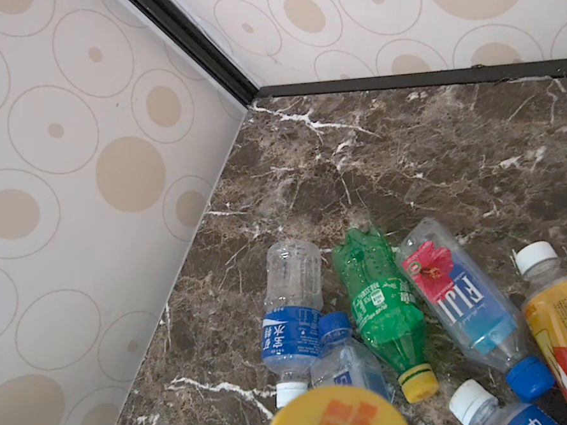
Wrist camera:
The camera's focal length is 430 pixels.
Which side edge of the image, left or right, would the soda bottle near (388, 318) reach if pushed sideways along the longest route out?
left

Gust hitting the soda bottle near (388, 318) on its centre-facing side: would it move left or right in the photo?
right

